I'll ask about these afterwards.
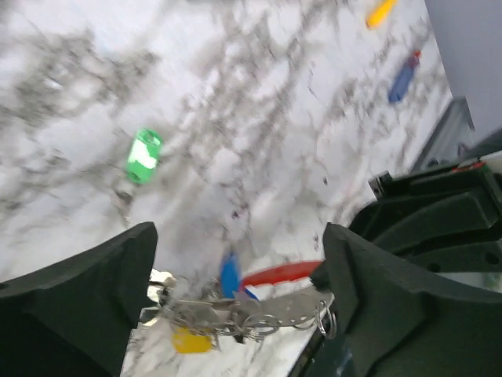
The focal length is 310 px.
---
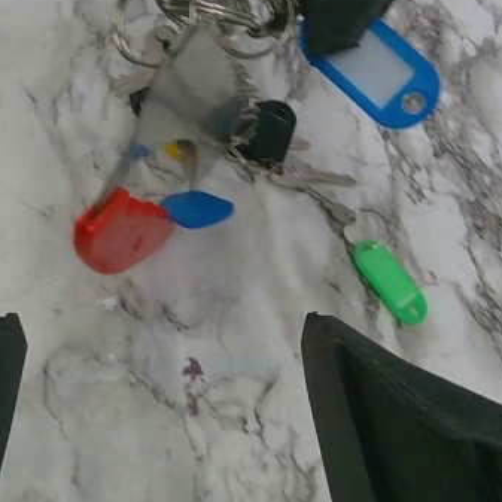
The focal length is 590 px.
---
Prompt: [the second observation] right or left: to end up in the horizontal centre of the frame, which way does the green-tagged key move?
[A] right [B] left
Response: B

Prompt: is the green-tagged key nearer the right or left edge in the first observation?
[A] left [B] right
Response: A

